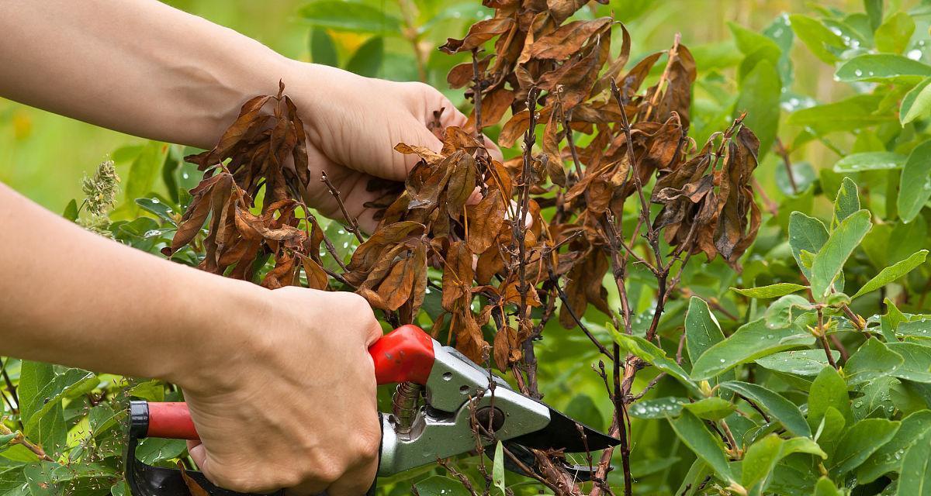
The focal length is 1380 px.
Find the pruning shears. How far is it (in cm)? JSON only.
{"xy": [413, 421], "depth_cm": 59.9}
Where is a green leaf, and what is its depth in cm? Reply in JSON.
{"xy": [749, 347], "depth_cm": 50.6}
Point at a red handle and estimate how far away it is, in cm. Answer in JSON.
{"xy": [385, 355], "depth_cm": 57.1}
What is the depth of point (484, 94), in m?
0.646
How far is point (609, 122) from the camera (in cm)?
64.2
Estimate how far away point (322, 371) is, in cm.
54.8
